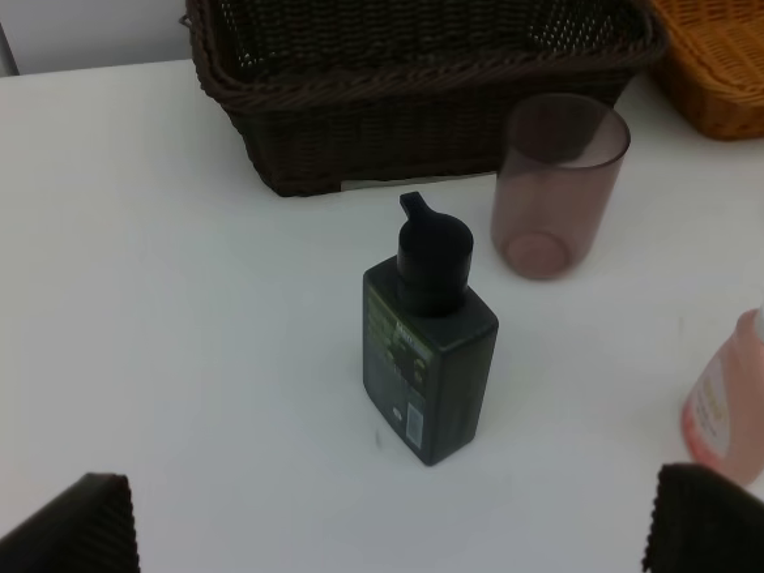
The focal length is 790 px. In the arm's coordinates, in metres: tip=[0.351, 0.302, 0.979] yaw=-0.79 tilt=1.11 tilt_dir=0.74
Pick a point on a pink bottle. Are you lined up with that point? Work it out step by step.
Pink bottle: pixel (737, 403)
Going straight down, the gripper lands: below the image
Error right in the image ≈ 0.183 m
Error up in the image ≈ 0.145 m
Image right, in the arm's axes = (cos(yaw), sin(yaw)) = (cos(-0.79), sin(-0.79)) = (0.704, -0.710)
Image up, in the arm's axes = (-sin(yaw), cos(yaw)) = (0.710, 0.704)
Move = error right × image right + error up × image up = 0.183 × (0.704, -0.710) + 0.145 × (0.710, 0.704) = (0.232, -0.028) m
Goal = tip + move = (0.351, 0.302) + (0.232, -0.028) = (0.583, 0.274) m
Length of the move = √(0.232² + (-0.028)²) = 0.234 m
Lined up (within 0.02 m)? 0.234 ≥ 0.02, so no
